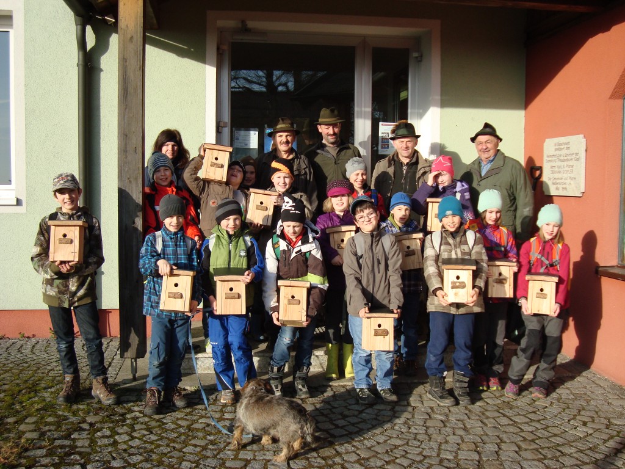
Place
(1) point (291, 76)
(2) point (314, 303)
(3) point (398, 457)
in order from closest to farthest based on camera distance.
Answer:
(3) point (398, 457) < (2) point (314, 303) < (1) point (291, 76)

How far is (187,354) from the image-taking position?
5289mm

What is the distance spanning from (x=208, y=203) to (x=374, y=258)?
1.56 meters

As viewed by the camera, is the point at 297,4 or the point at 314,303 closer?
the point at 314,303

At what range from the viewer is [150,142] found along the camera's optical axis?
616 centimetres

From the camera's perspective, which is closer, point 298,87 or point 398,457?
point 398,457

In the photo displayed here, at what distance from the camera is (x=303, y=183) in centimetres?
542

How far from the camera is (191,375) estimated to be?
5047 mm

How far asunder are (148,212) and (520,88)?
4.58m

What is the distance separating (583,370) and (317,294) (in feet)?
9.34

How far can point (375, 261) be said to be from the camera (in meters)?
4.47

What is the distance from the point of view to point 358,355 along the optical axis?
4559 mm

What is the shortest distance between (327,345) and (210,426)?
1346 millimetres

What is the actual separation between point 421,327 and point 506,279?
1555mm

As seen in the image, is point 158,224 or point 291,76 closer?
point 158,224

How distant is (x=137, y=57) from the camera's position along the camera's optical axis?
460 centimetres

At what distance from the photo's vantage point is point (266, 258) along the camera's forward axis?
4512 mm

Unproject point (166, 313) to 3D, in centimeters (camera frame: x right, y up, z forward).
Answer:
(-110, -60, 422)

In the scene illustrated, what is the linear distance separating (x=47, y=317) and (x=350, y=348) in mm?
3436

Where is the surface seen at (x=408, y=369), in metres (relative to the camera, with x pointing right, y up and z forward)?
(0.87, -1.23, 5.08)

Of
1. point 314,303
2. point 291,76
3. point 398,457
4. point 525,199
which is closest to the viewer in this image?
point 398,457

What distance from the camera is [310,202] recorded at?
5.30 meters

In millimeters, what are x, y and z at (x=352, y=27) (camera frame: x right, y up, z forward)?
(463, 2392, 6441)
